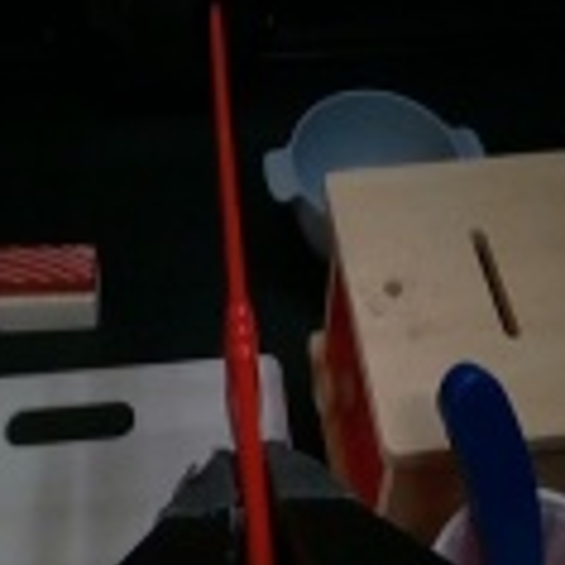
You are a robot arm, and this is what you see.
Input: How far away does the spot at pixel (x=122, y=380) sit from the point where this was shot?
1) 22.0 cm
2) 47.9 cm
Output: 2
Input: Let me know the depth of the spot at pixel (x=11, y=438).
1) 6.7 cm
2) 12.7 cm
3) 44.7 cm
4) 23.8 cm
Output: 3
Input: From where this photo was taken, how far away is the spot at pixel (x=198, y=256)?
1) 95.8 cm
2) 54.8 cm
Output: 2
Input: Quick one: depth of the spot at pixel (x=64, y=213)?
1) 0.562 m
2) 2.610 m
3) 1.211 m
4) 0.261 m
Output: 1
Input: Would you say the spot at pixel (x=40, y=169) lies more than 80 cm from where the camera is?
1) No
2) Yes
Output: 1
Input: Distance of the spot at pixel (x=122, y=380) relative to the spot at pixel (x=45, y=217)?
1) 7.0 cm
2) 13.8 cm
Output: 2
